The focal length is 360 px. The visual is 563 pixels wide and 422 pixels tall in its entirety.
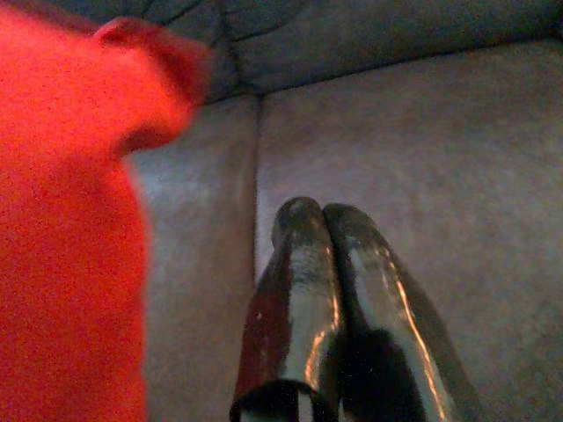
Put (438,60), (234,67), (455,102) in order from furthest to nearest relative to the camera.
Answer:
(234,67), (438,60), (455,102)

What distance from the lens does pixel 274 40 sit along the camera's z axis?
1.740ft

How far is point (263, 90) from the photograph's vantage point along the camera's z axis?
0.581 metres

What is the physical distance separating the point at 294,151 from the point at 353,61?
0.596 feet

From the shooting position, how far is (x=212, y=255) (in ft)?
1.308

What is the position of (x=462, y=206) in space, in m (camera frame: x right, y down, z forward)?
(0.177, 0.002, 0.340)

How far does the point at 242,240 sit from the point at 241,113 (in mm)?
235

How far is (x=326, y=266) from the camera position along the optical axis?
0.064m

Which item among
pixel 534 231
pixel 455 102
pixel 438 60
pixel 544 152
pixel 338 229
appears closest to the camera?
pixel 338 229

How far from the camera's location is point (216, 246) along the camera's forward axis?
0.405 m

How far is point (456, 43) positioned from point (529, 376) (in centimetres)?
42.9

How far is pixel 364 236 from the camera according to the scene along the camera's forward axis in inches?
2.79

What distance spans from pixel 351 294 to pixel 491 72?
504mm

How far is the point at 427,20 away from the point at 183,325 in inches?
19.62

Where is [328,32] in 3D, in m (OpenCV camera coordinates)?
(0.071, -0.245, 0.507)

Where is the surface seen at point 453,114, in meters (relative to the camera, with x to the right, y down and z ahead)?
(0.205, -0.105, 0.414)

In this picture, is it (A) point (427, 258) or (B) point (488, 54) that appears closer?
(A) point (427, 258)

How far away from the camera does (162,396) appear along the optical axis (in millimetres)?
341

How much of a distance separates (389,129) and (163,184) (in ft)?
0.975

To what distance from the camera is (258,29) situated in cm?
52.8

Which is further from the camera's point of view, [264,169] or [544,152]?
[264,169]

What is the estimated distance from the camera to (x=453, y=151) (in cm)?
38.0

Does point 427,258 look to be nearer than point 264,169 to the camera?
Yes
